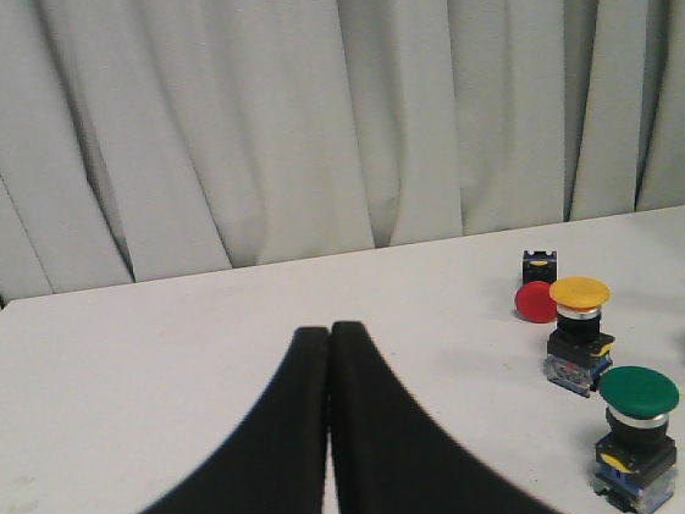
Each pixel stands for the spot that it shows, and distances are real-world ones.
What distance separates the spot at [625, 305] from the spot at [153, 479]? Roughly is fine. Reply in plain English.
About 16 inches.

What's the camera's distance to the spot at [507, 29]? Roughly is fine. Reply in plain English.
Looks like 23 inches.

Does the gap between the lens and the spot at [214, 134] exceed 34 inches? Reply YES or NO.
NO

